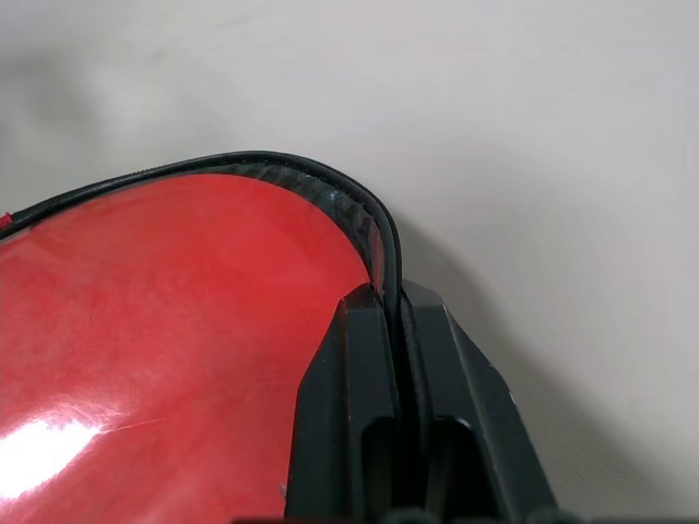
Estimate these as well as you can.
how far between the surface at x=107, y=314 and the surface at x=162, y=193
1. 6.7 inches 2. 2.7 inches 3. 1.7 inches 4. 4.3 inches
3. 1.7 inches
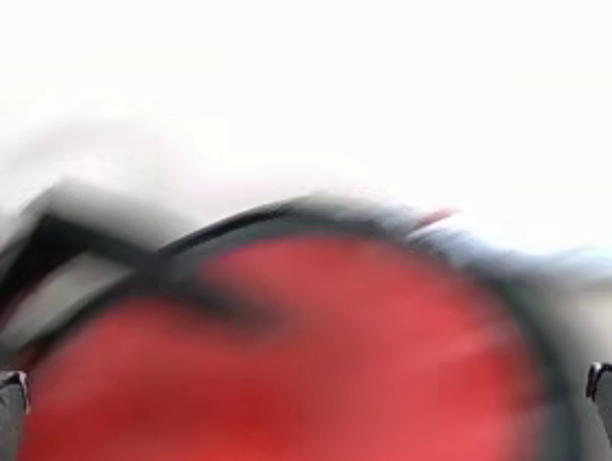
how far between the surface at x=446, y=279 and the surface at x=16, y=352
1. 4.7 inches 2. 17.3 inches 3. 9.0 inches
1. 4.7 inches
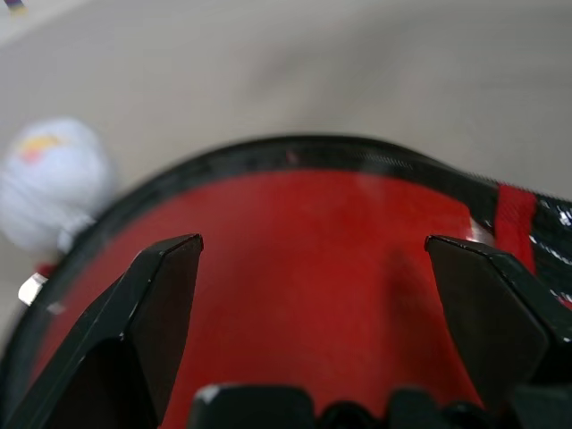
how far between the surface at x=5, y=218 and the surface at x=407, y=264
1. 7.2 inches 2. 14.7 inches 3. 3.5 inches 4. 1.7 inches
1. 7.2 inches
